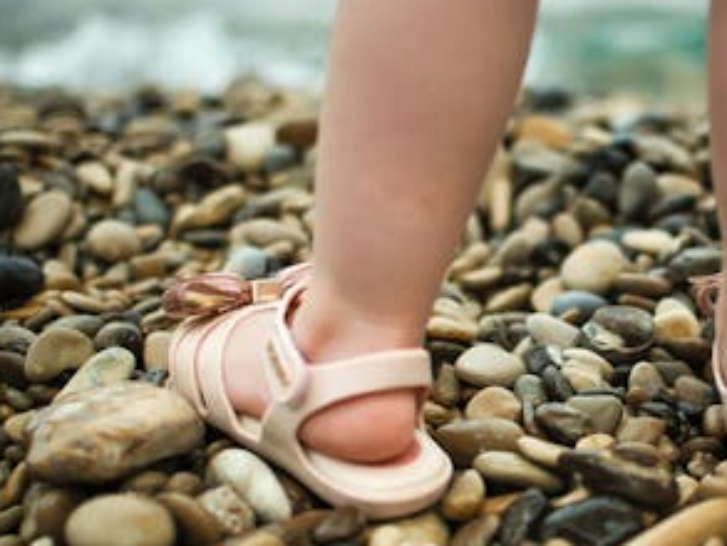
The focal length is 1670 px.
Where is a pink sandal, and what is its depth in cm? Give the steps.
Position in the image: (298, 393)
Edges: (167, 291), (435, 500)
Apparent size = √((435 - 167)² + (500 - 291)²) = 340 px
Real size ≈ 12.1 cm
Depth = focal length · real size / apparent size = 1670 · 12.1 / 340 = 59.4 cm
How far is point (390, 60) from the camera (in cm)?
54.5
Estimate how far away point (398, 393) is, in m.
0.59
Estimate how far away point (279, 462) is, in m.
0.61
